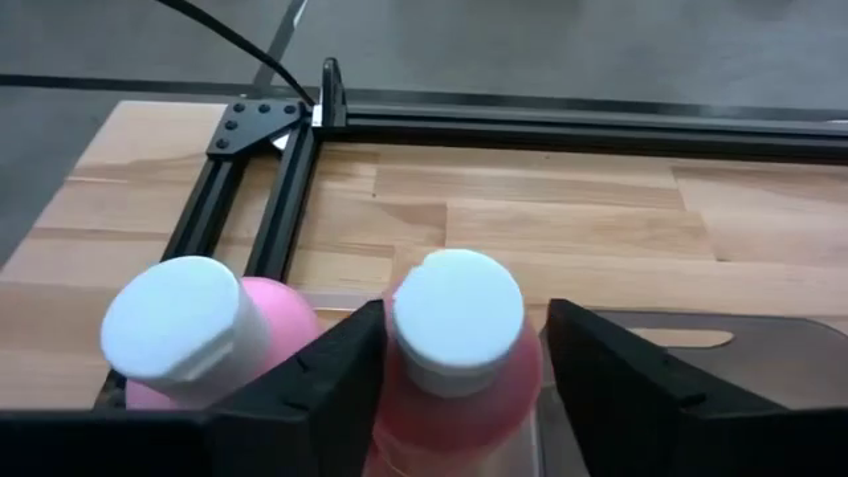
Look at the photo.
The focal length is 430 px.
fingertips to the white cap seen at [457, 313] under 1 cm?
Nope
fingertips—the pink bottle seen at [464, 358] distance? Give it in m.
Approx. 0.029 m
